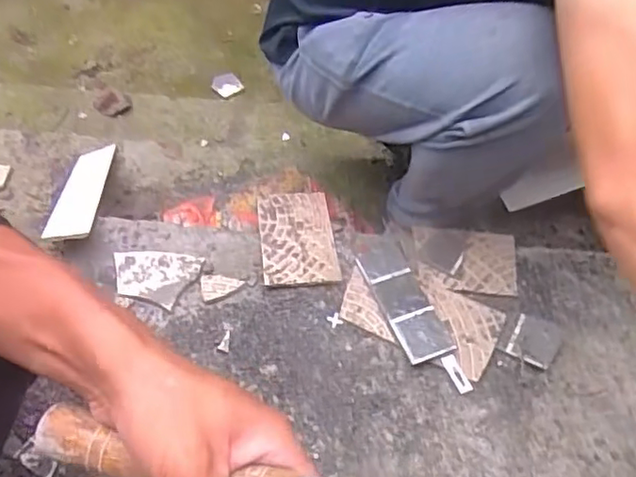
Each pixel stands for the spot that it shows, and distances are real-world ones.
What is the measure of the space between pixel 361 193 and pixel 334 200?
4.7 cm

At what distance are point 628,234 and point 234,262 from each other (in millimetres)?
498

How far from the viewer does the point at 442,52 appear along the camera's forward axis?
0.61 m

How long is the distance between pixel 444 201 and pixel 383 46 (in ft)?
0.76

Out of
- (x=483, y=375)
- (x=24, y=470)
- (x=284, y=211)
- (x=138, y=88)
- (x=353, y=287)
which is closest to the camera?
(x=24, y=470)

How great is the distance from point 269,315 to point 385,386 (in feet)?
0.53

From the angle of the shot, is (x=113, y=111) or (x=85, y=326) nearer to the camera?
(x=85, y=326)

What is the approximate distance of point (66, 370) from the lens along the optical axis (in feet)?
0.98

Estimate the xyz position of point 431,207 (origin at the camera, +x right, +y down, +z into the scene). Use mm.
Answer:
(158, -43, 825)

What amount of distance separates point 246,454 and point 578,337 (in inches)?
21.40

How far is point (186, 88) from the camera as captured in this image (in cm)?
169.0

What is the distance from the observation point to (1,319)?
295 mm

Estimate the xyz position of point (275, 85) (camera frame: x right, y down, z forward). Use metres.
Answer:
(-0.118, -0.424, 1.621)

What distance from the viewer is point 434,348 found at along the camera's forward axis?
66.4 centimetres

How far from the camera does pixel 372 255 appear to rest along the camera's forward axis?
0.77 meters

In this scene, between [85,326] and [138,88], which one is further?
[138,88]

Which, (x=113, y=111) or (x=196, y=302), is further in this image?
(x=113, y=111)

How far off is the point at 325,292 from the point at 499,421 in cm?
24.6

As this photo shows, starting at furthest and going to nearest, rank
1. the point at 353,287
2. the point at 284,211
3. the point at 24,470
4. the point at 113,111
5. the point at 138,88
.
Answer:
the point at 138,88, the point at 113,111, the point at 284,211, the point at 353,287, the point at 24,470

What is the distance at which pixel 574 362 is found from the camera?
687mm

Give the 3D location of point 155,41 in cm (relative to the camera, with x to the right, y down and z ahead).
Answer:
(-47.7, -58.1, 171.5)

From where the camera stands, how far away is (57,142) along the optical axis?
1.11m

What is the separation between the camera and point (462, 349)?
2.237ft
